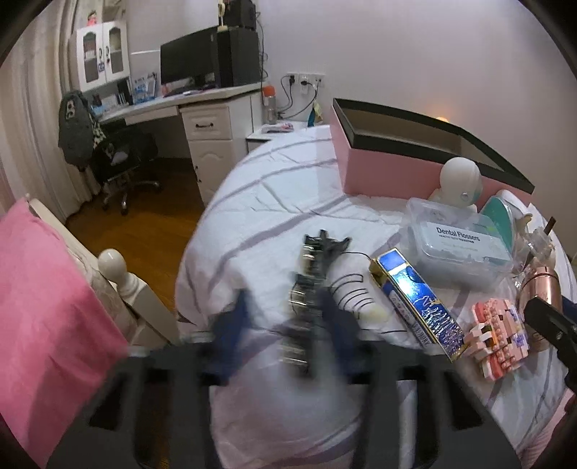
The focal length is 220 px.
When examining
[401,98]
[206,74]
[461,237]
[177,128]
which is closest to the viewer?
[461,237]

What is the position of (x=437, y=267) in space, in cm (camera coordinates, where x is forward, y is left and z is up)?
(11.1, -9.5, -1.8)

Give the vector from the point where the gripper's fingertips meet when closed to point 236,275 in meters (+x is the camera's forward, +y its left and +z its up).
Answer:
(0.002, 0.028, 0.011)

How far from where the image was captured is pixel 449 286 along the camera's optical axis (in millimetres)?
118

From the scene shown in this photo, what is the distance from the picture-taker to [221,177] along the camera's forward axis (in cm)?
120.8

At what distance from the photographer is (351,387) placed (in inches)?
3.28

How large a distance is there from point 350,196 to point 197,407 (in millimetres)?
189

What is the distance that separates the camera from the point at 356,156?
17.7 centimetres

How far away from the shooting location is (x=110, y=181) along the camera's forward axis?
1.42 metres

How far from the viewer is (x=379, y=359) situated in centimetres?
6.4

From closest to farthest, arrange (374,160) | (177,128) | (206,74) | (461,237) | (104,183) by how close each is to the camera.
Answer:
(461,237)
(374,160)
(206,74)
(104,183)
(177,128)

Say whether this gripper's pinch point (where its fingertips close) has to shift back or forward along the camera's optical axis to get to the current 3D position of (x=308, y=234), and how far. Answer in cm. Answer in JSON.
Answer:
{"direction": "forward", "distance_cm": 2.6}

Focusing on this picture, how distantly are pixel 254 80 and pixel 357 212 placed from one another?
1.34 meters

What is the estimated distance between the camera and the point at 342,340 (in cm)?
7.7

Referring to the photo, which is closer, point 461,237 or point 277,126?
point 461,237

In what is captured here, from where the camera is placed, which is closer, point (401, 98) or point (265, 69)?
point (401, 98)

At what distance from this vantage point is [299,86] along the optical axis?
117.9cm

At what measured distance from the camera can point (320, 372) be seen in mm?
91

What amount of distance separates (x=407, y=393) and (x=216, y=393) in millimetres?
107

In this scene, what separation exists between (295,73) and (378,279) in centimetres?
146.3

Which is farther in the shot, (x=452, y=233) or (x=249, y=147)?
(x=249, y=147)

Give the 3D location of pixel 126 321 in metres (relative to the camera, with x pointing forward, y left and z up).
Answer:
(0.380, 0.352, -0.190)

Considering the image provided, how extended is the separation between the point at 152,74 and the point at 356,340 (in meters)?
2.27

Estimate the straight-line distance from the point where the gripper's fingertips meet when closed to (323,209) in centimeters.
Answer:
8.1

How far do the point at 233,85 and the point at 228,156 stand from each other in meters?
0.42

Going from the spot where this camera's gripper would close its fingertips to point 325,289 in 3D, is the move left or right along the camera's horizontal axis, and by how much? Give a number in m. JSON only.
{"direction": "right", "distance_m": 0.023}

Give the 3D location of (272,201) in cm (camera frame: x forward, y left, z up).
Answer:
(18.6, 0.9, 3.0)
